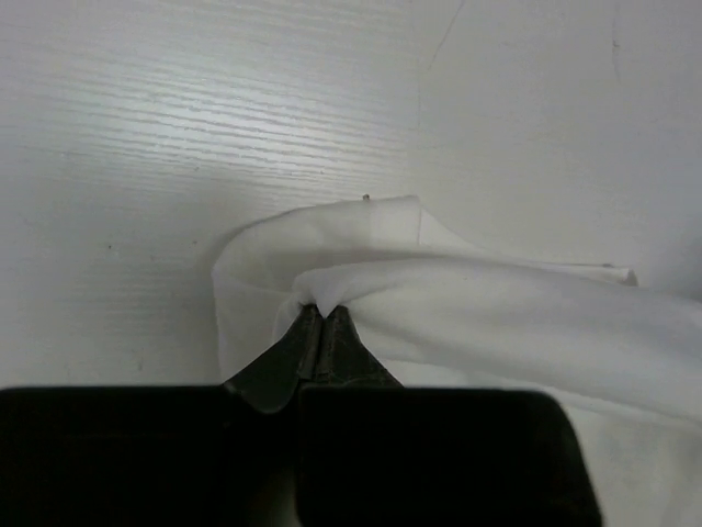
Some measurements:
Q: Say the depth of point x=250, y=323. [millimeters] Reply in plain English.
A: Point x=250, y=323 appears at a camera distance of 214 millimeters.
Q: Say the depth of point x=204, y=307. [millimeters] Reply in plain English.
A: Point x=204, y=307 appears at a camera distance of 212 millimeters.
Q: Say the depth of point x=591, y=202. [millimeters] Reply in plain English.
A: Point x=591, y=202 appears at a camera distance of 263 millimeters.
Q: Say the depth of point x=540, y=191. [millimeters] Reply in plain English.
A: Point x=540, y=191 appears at a camera distance of 251 millimeters.
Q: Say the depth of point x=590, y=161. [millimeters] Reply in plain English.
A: Point x=590, y=161 appears at a camera distance of 256 millimeters.
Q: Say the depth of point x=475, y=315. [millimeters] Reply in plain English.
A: Point x=475, y=315 appears at a camera distance of 219 millimeters.
